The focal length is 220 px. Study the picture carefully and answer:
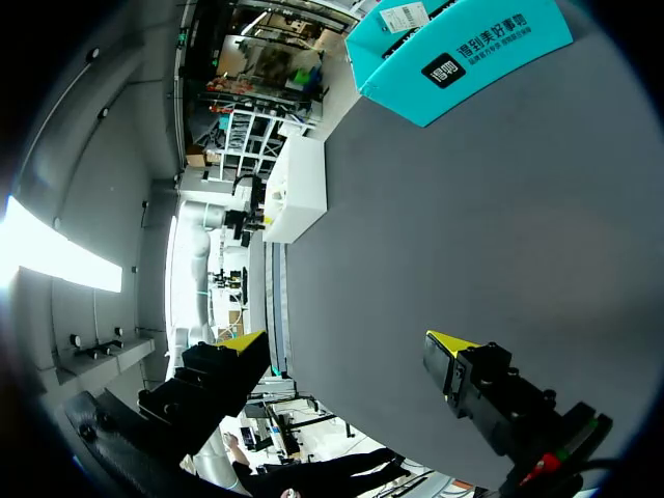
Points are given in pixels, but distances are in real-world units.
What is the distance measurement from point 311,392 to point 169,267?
15.279 feet

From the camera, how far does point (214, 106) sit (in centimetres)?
223.7

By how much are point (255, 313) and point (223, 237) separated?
7.880 feet

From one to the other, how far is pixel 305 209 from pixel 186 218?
0.50 meters

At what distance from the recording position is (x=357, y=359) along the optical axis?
0.51m

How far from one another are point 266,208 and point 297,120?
2.83 m

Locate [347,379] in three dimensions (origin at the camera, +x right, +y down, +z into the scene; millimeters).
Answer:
(-1, 347, 542)

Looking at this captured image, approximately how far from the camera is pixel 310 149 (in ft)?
2.35

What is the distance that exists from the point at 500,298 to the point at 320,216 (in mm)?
609

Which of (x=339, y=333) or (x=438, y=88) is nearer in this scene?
(x=438, y=88)

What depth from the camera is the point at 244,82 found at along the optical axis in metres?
2.38

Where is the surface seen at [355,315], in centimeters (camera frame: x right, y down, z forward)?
(1.9, 15.1, 52.9)

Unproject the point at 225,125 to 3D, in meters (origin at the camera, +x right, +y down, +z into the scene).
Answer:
(-2.011, -2.153, 2.707)

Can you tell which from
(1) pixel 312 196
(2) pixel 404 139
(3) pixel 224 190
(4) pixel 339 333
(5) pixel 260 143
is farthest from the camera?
(3) pixel 224 190

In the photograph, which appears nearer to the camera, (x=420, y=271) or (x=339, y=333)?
(x=420, y=271)

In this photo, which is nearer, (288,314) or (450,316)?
(450,316)

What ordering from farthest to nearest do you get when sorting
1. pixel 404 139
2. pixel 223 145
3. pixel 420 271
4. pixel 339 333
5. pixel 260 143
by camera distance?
1. pixel 260 143
2. pixel 223 145
3. pixel 339 333
4. pixel 404 139
5. pixel 420 271

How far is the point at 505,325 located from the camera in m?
0.22

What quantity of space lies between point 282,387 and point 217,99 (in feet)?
12.91

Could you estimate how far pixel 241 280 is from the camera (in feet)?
12.41

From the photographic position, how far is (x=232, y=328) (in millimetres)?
3899

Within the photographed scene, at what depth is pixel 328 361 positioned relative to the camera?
641 mm

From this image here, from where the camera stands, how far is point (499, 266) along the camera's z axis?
243 mm
